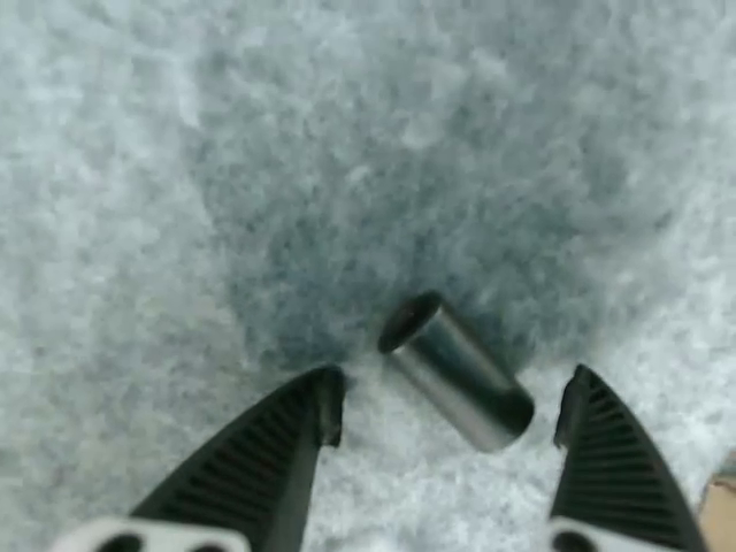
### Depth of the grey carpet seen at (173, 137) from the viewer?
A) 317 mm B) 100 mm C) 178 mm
B) 100 mm

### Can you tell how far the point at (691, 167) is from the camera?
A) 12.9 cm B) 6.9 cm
A) 12.9 cm

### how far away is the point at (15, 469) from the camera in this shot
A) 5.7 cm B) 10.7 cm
B) 10.7 cm

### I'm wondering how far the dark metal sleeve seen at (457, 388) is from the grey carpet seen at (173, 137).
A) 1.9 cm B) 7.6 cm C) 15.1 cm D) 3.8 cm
B) 7.6 cm

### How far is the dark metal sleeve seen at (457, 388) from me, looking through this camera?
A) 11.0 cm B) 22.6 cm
A) 11.0 cm

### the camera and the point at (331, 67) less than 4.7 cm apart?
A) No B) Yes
A) No

